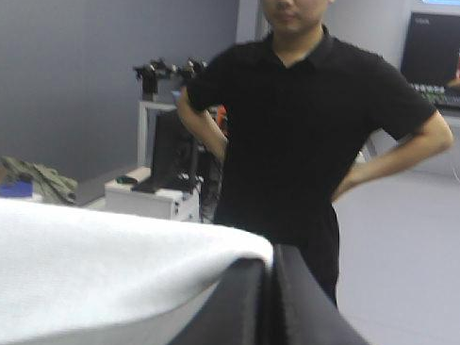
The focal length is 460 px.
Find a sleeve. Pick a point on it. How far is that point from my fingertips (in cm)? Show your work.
Where the fingertips would meet: at (266, 277), depth ≈ 12.2 cm
Sleeve: at (400, 110), depth ≈ 97.4 cm
Forward = object depth - fingertip depth = 97.4 - 12.2 = 85.2 cm
Right of the fingertips ≈ 28.7 cm
Down from the fingertips ≈ -12.5 cm
Total distance = √(forward² + right² + down²) = √(85.2² + 28.7² + (-12.5)²) = 90.8 cm
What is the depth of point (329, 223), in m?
1.14
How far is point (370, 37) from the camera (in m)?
3.49
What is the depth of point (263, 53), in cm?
104.5
